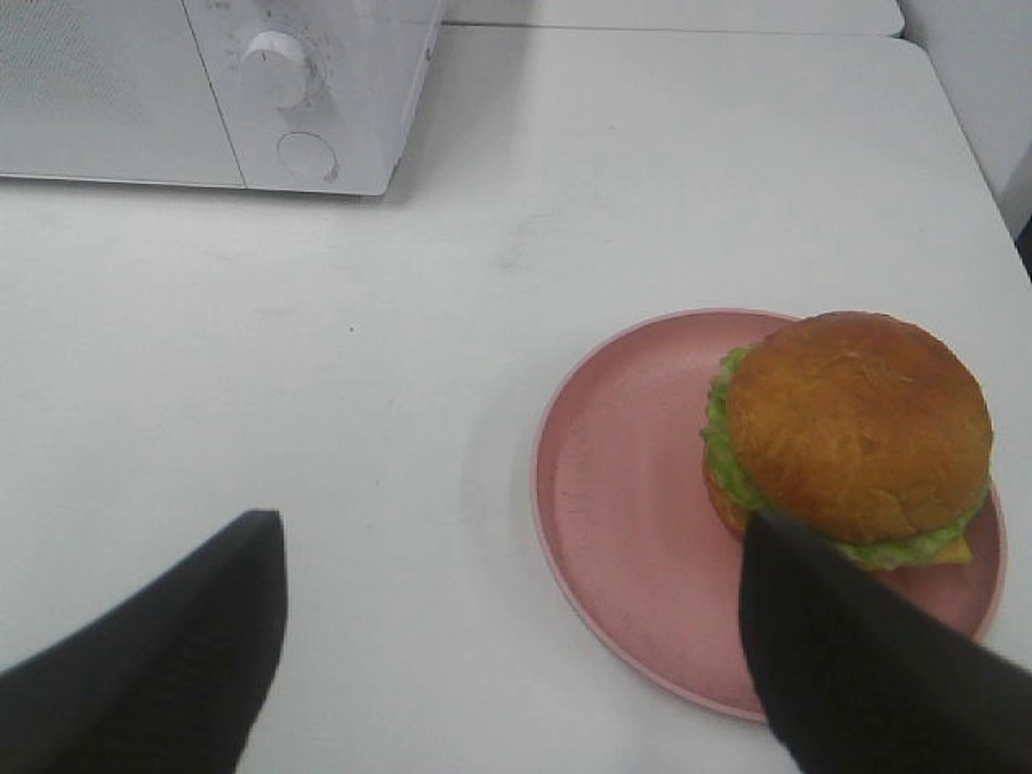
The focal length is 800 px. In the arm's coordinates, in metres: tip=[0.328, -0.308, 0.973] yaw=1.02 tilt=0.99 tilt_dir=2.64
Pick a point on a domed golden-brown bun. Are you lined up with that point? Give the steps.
Domed golden-brown bun: pixel (855, 423)
Spot straight below the gripper: below the image
Offset right in the image ≈ 0.120 m
Offset up in the image ≈ 0.110 m
Image right, in the arm's axes = (cos(yaw), sin(yaw)) = (cos(1.02), sin(1.02)) = (0.523, 0.852)
Image up, in the arm's axes = (-sin(yaw), cos(yaw)) = (-0.852, 0.523)
Move = offset right · image right + offset up · image up = 0.120 · (0.523, 0.852) + 0.110 · (-0.852, 0.523) = (-0.031, 0.160) m
Goal = tip + move = (0.328, -0.308) + (-0.031, 0.160) = (0.297, -0.148) m
Length of the move = √((-0.031)² + 0.160²) = 0.163 m
Lined up (within 0.02 m)? 0.163 ≥ 0.02, so no
